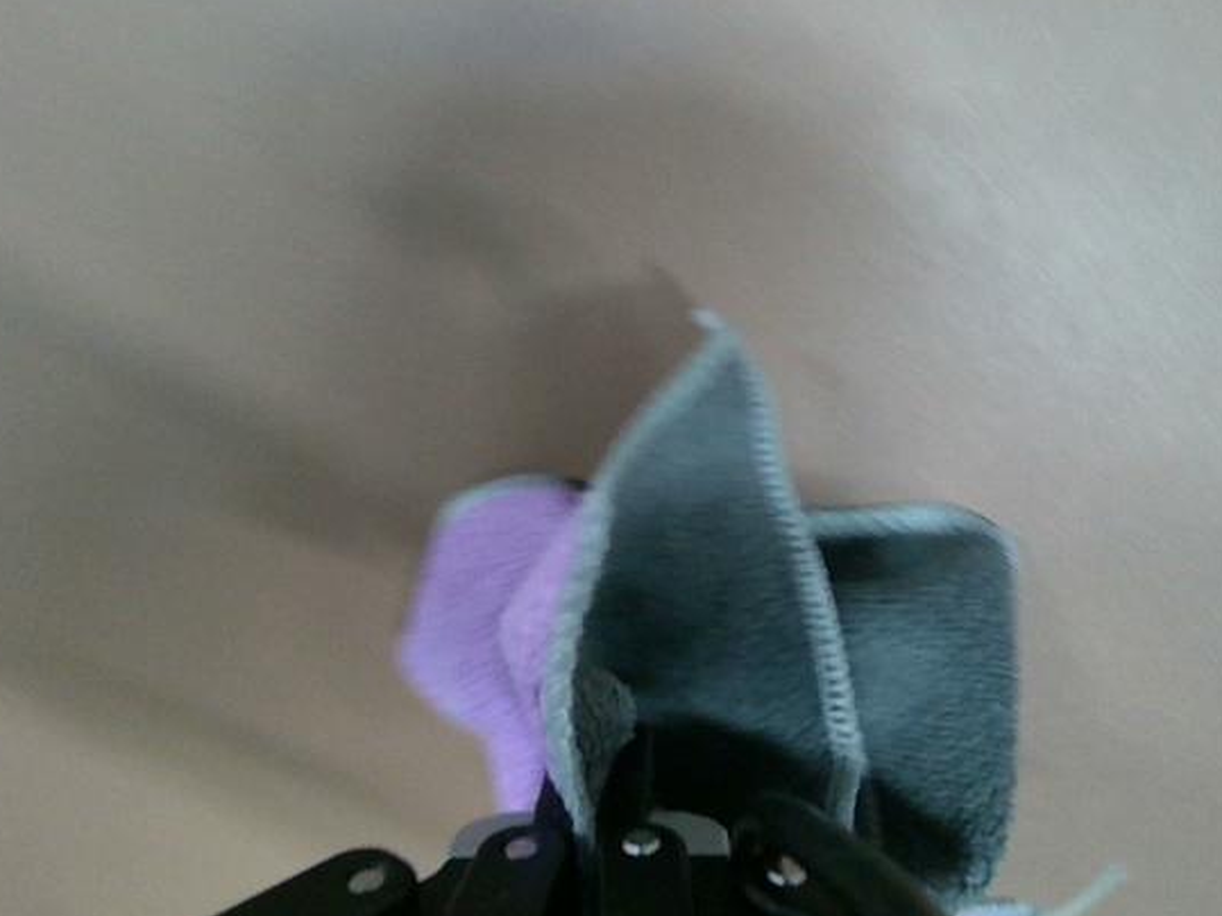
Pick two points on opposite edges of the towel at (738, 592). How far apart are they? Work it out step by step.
True size ≈ 13.3 cm
Endpoints: (433, 531), (1013, 648)
Size in pixels = √((1013 - 433)² + (648 - 531)²) = 592 px
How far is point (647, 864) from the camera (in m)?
0.11
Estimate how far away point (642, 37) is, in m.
0.17
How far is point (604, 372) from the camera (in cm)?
19.0
